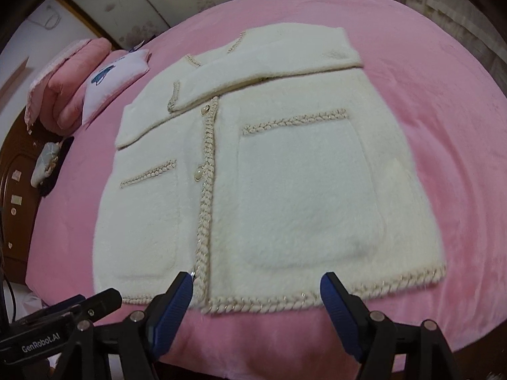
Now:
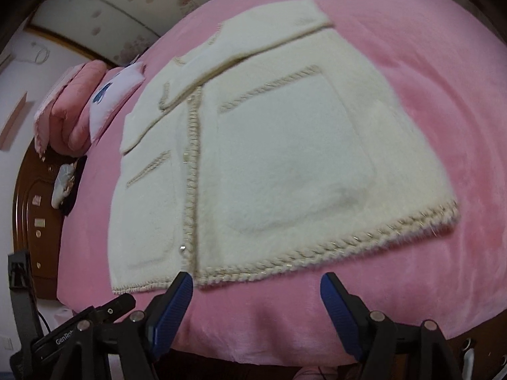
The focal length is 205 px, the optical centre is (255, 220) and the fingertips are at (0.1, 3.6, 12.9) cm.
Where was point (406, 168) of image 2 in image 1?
[411, 231]
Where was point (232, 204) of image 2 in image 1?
[248, 238]
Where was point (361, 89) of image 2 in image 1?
[383, 147]
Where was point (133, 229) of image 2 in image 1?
[126, 237]
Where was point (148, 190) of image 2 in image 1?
[148, 199]
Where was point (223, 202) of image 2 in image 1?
[239, 234]
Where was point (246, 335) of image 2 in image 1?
[247, 359]
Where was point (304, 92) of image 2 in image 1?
[331, 137]
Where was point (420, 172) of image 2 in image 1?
[422, 236]
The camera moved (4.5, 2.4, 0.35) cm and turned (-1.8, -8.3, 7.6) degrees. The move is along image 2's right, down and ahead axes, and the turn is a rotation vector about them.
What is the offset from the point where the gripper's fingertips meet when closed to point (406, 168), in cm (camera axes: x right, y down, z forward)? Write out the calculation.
Match in image 1: (411, 231)
Lens distortion: too large to triangulate
Depth ≈ 12.0 cm
Right of the camera ≈ 11.3 cm
Down from the camera ≈ -3.9 cm
From the fingertips = (right, down, depth) - fingertips = (11.3, -3.9, 12.0) - (0.1, 3.6, 12.9) = (11.2, -7.5, -0.9) cm
If I closed now, would that point be between the fingertips? no
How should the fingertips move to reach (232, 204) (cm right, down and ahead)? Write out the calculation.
Match in image 1: (248, 238)
Lens distortion: small
Corrected for the turn = (248, 238) rotated by (1.8, 8.3, -7.6) degrees = (280, 230)
Parallax in x = 280 - 232 = 48 px
Pixels from centre = 280 - 255 = 25 px
Depth = (focal length · move right - pixels from centre · move ahead) / parallax = (205 · 4.5 - 25 · 0.35) / 48 = (922.5 - 8.75) / 48 = 913.75 / 48 = 19.0 cm
Right of the camera = (x - centre x) · depth / focal length = (232 - 255) · 19.0 / 205 = -2.1 cm
Down from the camera = (y - centre y) · depth / focal length = (204 - 220) · 19.0 / 205 = -1.5 cm
From the fingertips = (right, down, depth) - fingertips = (-2.1, -1.5, 19.0) - (0.1, 3.6, 12.9) = (-2.2, -5.1, 6.1) cm
If I closed now, would that point be between the fingertips? no
